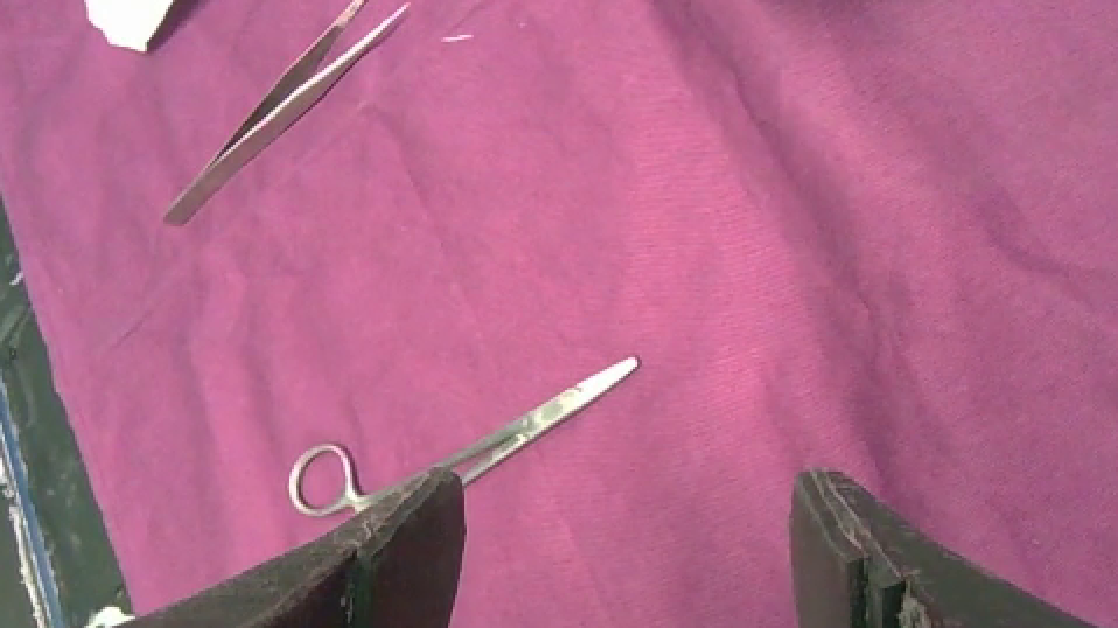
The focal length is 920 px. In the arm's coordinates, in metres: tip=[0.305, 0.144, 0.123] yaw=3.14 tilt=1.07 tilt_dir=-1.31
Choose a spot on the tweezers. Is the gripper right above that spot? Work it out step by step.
Tweezers: pixel (306, 82)
Spot straight below the gripper: (803, 492)
Gap right in the picture ≈ -0.176 m
Gap up in the picture ≈ 0.145 m
Picture right, in the arm's axes = (cos(yaw), sin(yaw)) = (cos(3.14), sin(3.14)) = (-1.000, 0.002)
Picture up, in the arm's axes = (-sin(yaw), cos(yaw)) = (-0.002, -1.000)
Move = gap right * picture right + gap up * picture up = -0.176 * (-1.000, 0.002) + 0.145 * (-0.002, -1.000) = (0.176, -0.145) m
Goal = tip + move = (0.305, 0.144) + (0.176, -0.145) = (0.481, -0.001) m
Length of the move = sqrt(0.176^2 + (-0.145)^2) = 0.228 m
Lined up (within 0.02 m)? 0.228 >= 0.02, so no
